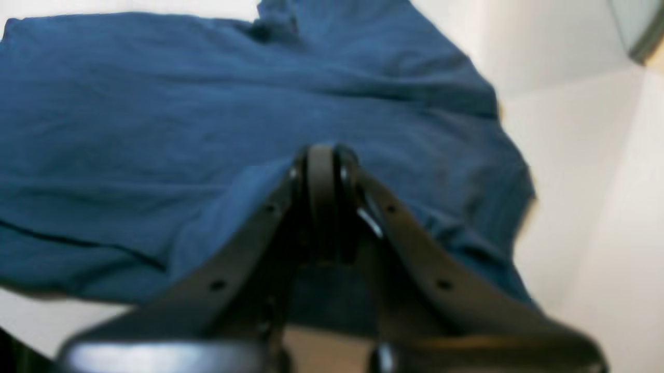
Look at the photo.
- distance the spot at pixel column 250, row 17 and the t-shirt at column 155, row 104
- 14.5 centimetres
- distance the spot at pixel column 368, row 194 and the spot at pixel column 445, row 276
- 3.6 centimetres
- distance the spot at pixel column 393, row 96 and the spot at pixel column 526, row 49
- 14.9 centimetres
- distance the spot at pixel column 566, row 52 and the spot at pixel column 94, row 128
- 47.7 centimetres
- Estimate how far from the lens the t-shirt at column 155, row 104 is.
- 28.4 centimetres
